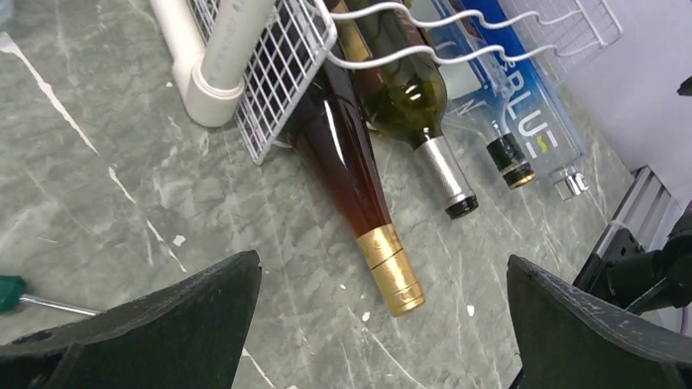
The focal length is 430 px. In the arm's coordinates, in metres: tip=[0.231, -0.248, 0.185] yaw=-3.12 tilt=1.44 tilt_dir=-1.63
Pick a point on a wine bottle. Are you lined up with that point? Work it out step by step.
Wine bottle: pixel (402, 91)
Going straight down, the gripper lands at: (253, 352)
Error right in the picture ≈ 0.067 m
Error up in the picture ≈ 0.207 m
Picture right, in the arm's axes = (cos(yaw), sin(yaw)) = (cos(-3.12), sin(-3.12)) = (-1.000, -0.022)
Picture up, in the arm's axes = (-sin(yaw), cos(yaw)) = (0.022, -1.000)
Move = error right × picture right + error up × picture up = 0.067 × (-1.000, -0.022) + 0.207 × (0.022, -1.000) = (-0.062, -0.208) m
Goal = tip + move = (0.231, -0.248) + (-0.062, -0.208) = (0.169, -0.456) m
Distance to move = √((-0.062)² + (-0.208)²) = 0.217 m
Lined up (within 0.02 m)? 0.217 ≥ 0.02, so no
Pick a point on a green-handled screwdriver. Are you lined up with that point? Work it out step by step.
Green-handled screwdriver: pixel (2, 289)
Going straight down, the gripper lands at: (253, 352)
Error right in the picture ≈ -0.131 m
Error up in the picture ≈ 0.011 m
Picture right, in the arm's axes = (cos(yaw), sin(yaw)) = (cos(-3.12), sin(-3.12)) = (-1.000, -0.022)
Picture up, in the arm's axes = (-sin(yaw), cos(yaw)) = (0.022, -1.000)
Move = error right × picture right + error up × picture up = -0.131 × (-1.000, -0.022) + 0.011 × (0.022, -1.000) = (0.131, -0.008) m
Goal = tip + move = (0.231, -0.248) + (0.131, -0.008) = (0.362, -0.256) m
Distance to move = √(0.131² + (-0.008)²) = 0.131 m
Lined up (within 0.02 m)? 0.131 ≥ 0.02, so no
